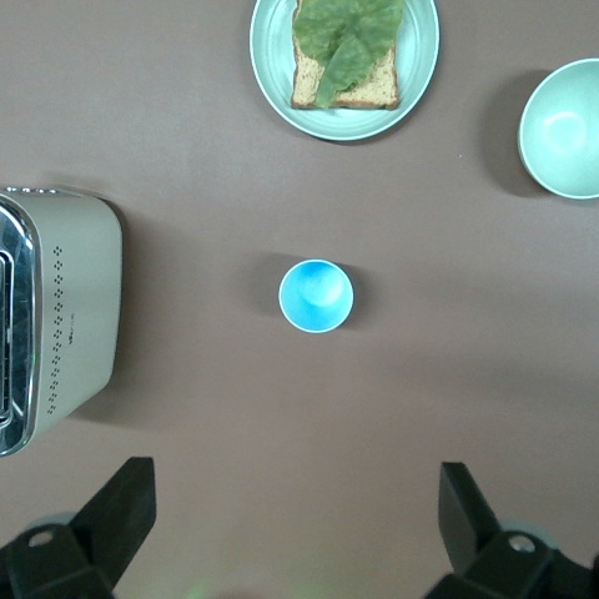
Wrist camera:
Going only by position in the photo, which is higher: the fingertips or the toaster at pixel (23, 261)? the toaster at pixel (23, 261)
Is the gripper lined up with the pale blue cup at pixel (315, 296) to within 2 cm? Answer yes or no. no
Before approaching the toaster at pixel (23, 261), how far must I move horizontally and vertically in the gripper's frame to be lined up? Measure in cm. left 25.1; up 7.7
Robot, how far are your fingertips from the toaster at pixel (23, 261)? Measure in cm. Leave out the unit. 36.4
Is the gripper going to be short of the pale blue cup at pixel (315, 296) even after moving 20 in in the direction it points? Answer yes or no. no
